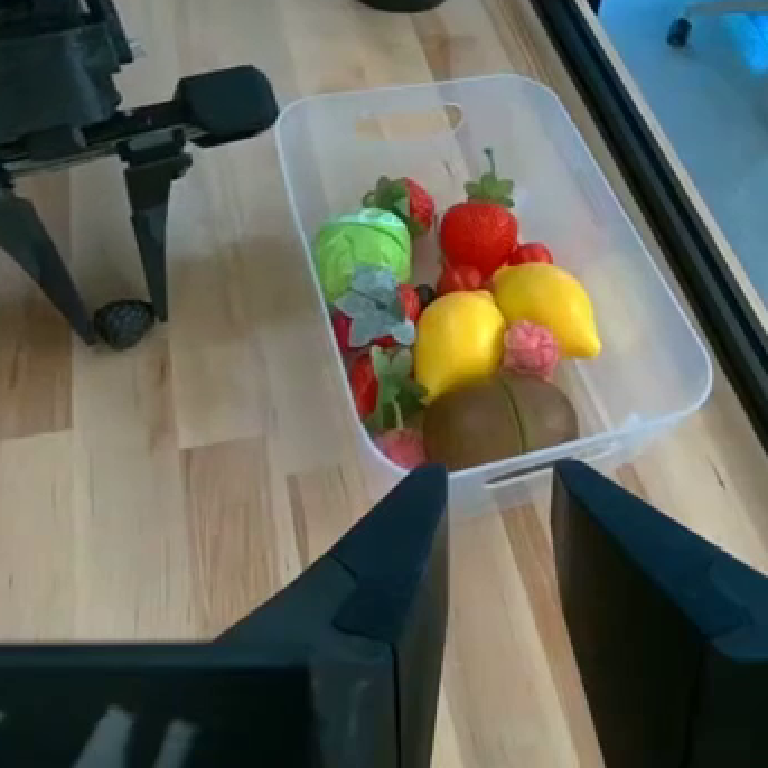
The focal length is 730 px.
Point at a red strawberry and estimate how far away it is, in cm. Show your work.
Location: (475, 233)
Opposite edges: (462, 202), (516, 239)
Apparent size = √((516 − 462)² + (239 − 202)²) = 65 px
Actual size ≈ 3.2 cm
Depth = focal length × actual size ÷ apparent size = 730 × 3.2 ÷ 65 = 35.9 cm
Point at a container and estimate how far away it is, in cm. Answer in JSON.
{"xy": [415, 130], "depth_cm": 39.2}
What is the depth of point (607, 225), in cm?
33.6
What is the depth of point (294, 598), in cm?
6.6
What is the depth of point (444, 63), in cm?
48.1
